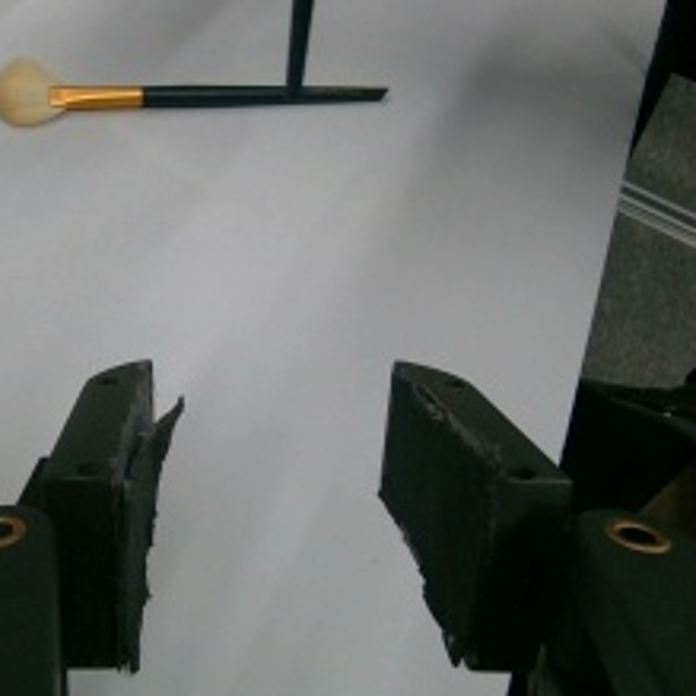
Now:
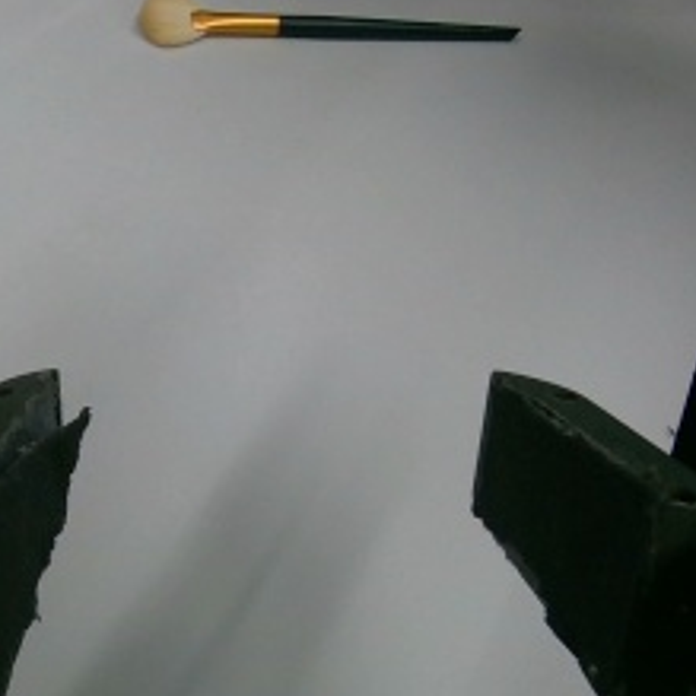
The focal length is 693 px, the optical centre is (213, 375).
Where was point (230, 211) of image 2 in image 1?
[94, 308]
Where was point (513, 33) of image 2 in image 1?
[381, 93]
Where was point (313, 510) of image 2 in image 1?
[187, 637]
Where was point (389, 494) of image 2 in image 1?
[265, 610]
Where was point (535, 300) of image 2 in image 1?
hidden
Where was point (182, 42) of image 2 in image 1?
[40, 121]
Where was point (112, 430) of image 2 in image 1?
out of view
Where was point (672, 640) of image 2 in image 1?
on the gripper
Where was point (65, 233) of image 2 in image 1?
out of view
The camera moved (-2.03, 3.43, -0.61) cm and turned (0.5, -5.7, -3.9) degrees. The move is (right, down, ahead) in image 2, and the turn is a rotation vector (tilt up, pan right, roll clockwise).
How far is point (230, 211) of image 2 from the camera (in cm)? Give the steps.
In image 1: (94, 308)
Lens distortion: small
Corrected for the turn = (94, 308) rotated by (-0.5, 5.7, 3.9) degrees = (169, 309)
Disparity in y = 309 - 211 = 98 px
Pixels from centre = 309 - 375 = -66 px
Depth = (focal length · move down - pixels from centre · move ahead) / disparity = (693 · 3.43 - (-66) · (-0.61)) / 98 = (2376.99 - 40.26) / 98 = 2336.73 / 98 = 23.8 cm
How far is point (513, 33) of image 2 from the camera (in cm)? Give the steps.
In image 1: (381, 93)
Lens distortion: small
Corrected for the turn = (381, 93) rotated by (-0.5, 5.7, 3.9) degrees = (475, 106)
Disparity in y = 106 - 33 = 73 px
Pixels from centre = 106 - 375 = -269 px
Depth = (focal length · move down - pixels from centre · move ahead) / disparity = (693 · 3.43 - (-269) · (-0.61)) / 73 = (2376.99 - 164.09) / 73 = 2212.9 / 73 = 30.3 cm
